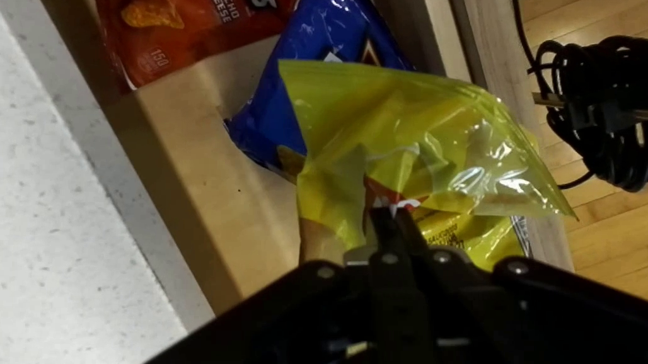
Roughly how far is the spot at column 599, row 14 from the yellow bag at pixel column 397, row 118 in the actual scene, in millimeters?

988 millimeters

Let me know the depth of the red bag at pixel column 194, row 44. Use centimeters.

30 centimeters

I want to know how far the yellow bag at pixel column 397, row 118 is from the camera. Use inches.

7 inches

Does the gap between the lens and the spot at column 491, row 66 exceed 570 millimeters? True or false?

false

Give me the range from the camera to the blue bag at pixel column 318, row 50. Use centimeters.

26 centimeters

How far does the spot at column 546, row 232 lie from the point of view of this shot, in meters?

0.26 meters

